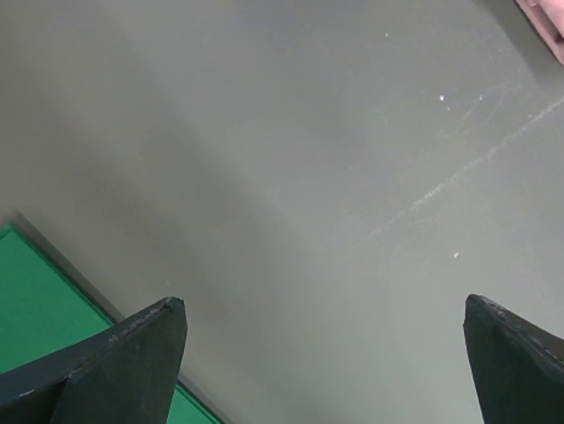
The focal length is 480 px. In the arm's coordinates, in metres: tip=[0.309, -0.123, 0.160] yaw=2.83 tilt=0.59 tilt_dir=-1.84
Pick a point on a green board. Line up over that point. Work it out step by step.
Green board: pixel (10, 308)
Spot straight below the gripper: (332, 212)
Offset right in the image ≈ -0.192 m
Offset up in the image ≈ -0.052 m
Image right, in the arm's axes = (cos(yaw), sin(yaw)) = (cos(2.83), sin(2.83)) = (-0.952, 0.307)
Image up, in the arm's axes = (-sin(yaw), cos(yaw)) = (-0.307, -0.952)
Move = offset right · image right + offset up · image up = -0.192 · (-0.952, 0.307) + (-0.052) · (-0.307, -0.952) = (0.199, -0.009) m
Goal = tip + move = (0.309, -0.123) + (0.199, -0.009) = (0.508, -0.132) m
Distance to move = √(0.199² + (-0.009)²) = 0.199 m
Lined up already (within 0.02 m)? 0.199 ≥ 0.02, so no
